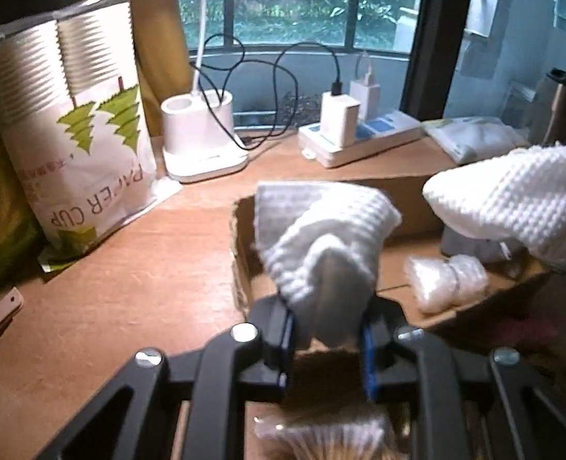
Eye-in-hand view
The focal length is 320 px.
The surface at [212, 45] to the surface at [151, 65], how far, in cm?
roughly 151.9 cm
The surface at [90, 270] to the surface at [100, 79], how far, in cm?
roughly 16.8 cm
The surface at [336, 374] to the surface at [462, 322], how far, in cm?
roughly 9.3 cm
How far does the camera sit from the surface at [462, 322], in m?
It's 0.186 m away.
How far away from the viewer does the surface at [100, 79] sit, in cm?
Close to 20.7 cm.
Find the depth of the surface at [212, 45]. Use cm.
About 157.1 cm.
